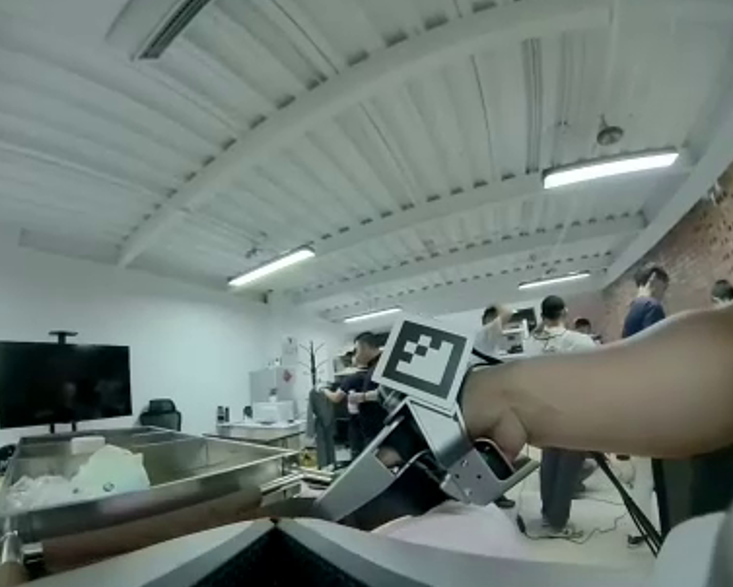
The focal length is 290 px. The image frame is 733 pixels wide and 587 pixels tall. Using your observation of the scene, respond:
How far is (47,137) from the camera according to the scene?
1.167 metres

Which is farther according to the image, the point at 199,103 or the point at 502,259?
the point at 502,259

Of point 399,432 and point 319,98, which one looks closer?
point 399,432

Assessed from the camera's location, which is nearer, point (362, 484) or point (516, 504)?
point (362, 484)

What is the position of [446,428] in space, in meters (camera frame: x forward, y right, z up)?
(0.203, 0.062, -0.094)

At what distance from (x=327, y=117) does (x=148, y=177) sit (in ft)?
4.809

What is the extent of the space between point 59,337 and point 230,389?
243.2 centimetres

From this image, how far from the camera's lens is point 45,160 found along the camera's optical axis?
128.2 centimetres

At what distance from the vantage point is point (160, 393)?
2649mm

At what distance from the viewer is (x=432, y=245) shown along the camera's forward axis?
14.073 ft

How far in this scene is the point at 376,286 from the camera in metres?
5.020

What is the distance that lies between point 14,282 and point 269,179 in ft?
8.481

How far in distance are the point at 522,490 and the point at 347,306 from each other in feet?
13.100

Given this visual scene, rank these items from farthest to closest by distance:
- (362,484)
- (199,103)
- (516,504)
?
(516,504)
(199,103)
(362,484)

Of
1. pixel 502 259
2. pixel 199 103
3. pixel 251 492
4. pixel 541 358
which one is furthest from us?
pixel 502 259

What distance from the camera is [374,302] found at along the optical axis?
5502mm

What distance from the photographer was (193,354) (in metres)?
3.239

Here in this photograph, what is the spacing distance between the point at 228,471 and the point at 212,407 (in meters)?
3.715

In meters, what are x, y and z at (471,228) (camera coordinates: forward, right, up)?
(3.909, 1.333, 0.838)

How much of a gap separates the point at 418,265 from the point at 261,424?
3262 mm

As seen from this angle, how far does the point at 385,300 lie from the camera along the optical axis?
5.621m

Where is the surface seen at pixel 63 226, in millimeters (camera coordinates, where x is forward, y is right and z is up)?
(1921, -2807, 881)

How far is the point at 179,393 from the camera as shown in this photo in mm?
2892
